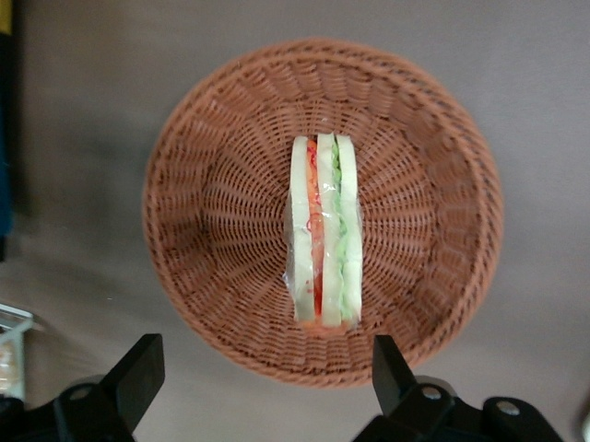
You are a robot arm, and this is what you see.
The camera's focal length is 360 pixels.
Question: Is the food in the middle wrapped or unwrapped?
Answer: Wrapped in clear plastic

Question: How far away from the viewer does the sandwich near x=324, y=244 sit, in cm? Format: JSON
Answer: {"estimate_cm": 24.2}

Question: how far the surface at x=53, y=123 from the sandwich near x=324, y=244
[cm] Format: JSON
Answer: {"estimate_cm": 31.6}

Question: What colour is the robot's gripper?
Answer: Black

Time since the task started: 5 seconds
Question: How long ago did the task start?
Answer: The task started 5 seconds ago.

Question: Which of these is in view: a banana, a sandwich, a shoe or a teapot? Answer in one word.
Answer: Sandwich

